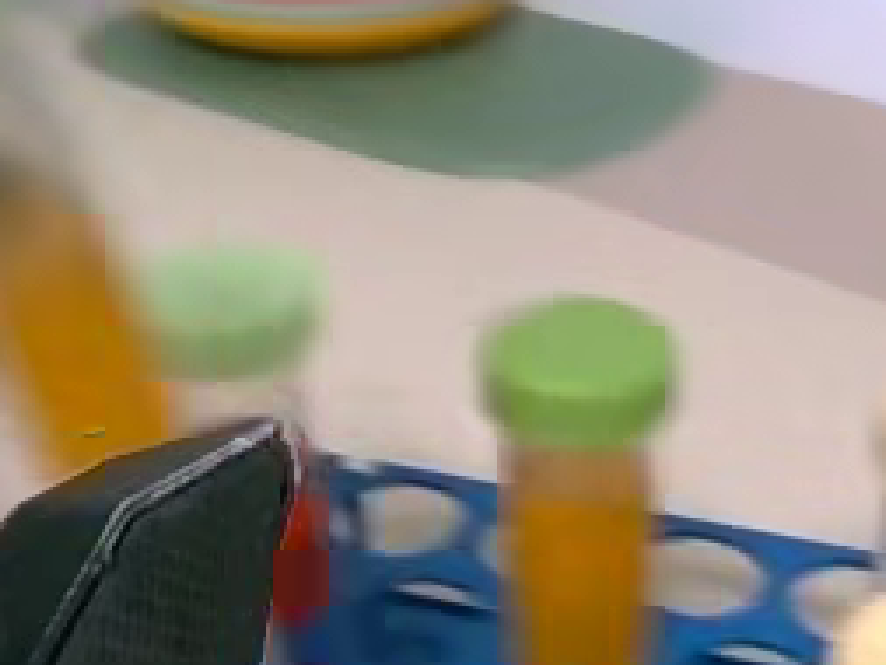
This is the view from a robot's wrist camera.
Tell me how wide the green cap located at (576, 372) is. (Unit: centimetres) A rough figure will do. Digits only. 3
